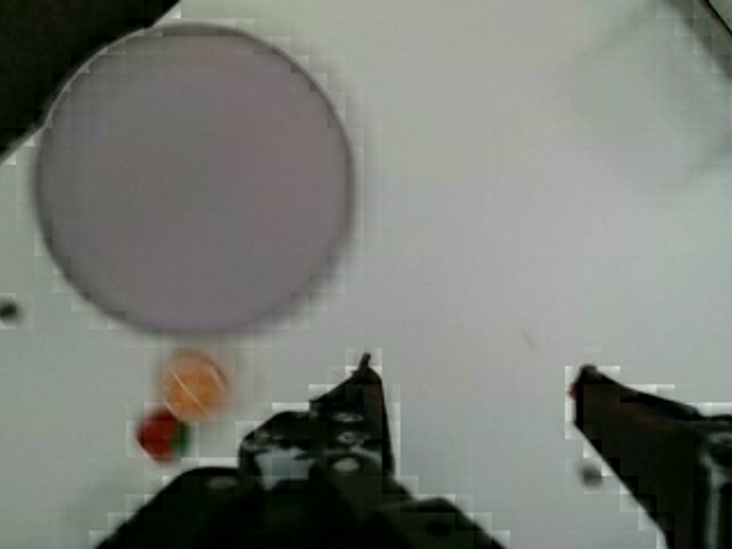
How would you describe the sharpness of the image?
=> The image is blurry and shows visible compression artefacts.
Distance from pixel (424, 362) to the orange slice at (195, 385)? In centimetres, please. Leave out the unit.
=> 18.1
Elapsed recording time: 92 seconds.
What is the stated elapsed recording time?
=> The stated elapsed recording time is 92 seconds.
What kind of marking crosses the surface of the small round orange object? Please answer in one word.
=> Lines
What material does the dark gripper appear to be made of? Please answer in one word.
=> Metal
